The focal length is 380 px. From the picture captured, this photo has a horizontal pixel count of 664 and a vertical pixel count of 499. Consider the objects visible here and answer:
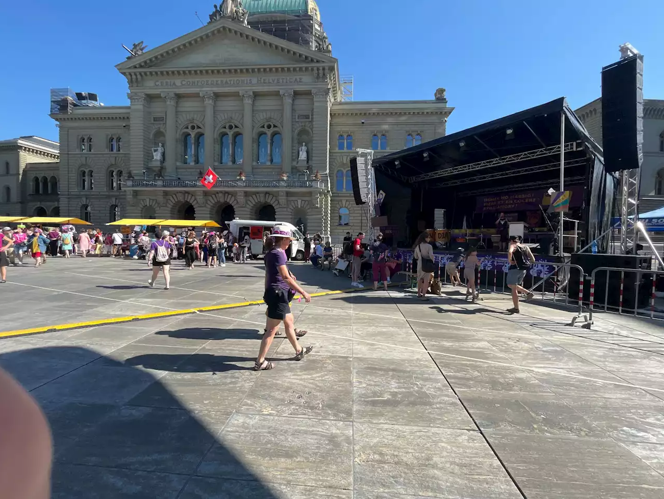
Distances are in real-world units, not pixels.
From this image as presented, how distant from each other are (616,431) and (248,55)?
141 feet

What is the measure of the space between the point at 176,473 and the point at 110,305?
673cm

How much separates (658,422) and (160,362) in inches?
218

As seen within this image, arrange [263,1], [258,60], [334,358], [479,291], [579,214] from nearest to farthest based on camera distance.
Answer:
[334,358] → [479,291] → [579,214] → [258,60] → [263,1]

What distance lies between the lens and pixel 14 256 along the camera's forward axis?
1766 cm

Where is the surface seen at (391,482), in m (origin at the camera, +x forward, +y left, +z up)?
(2.72, -0.43, -1.67)

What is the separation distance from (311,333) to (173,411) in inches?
122

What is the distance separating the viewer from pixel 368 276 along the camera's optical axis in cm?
1558

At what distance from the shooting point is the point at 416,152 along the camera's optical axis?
15.8 metres

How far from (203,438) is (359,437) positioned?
51.8 inches

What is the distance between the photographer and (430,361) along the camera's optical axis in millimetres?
5199

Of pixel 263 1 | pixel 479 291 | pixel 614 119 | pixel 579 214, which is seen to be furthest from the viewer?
pixel 263 1

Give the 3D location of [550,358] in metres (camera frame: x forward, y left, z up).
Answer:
(5.46, -3.14, -1.58)

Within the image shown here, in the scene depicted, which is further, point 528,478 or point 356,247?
point 356,247

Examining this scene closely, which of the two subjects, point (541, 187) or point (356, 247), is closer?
point (356, 247)

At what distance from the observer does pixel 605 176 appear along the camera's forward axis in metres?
12.4

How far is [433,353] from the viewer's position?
18.2 feet

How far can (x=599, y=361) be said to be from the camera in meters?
5.45

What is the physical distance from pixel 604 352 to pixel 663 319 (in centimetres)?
380

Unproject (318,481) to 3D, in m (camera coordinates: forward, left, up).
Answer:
(2.71, 0.10, -1.66)

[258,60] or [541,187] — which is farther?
[258,60]

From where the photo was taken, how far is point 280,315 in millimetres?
4683

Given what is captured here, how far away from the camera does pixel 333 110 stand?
143 feet
